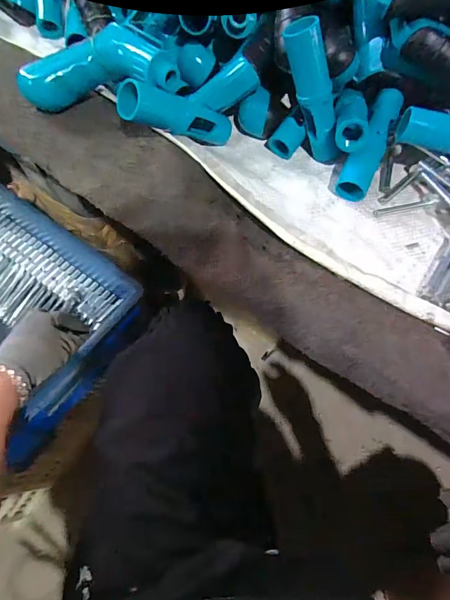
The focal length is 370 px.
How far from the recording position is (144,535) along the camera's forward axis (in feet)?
1.09

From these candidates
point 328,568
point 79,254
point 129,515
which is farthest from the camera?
point 328,568

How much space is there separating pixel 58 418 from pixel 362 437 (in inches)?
24.32

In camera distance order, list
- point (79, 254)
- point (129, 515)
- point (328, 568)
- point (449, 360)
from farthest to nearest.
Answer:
point (328, 568), point (79, 254), point (129, 515), point (449, 360)

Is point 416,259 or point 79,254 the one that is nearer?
point 416,259

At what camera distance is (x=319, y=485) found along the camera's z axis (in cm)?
79.6

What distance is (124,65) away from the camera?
31.4 centimetres

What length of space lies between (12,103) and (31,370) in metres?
0.27

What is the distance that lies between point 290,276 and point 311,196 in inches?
3.75

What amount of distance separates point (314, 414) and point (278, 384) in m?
0.10

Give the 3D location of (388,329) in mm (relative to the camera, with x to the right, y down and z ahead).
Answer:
(140, 25, 315)

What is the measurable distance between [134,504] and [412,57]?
49.2 cm

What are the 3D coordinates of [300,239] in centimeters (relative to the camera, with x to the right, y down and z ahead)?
(6.8, -5.4, 33.2)

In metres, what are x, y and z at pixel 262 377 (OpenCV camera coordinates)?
(0.091, 0.185, 0.879)

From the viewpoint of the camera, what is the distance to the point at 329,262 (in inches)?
12.88

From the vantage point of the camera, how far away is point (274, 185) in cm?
36.7

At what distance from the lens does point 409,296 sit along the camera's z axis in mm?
318

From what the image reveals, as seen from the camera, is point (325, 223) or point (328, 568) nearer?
point (325, 223)

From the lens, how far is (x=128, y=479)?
356 millimetres

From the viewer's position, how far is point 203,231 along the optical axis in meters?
0.33

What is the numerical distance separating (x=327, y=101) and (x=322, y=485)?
29.48 inches

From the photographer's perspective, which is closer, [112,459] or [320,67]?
[320,67]

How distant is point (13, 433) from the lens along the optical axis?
0.50 m
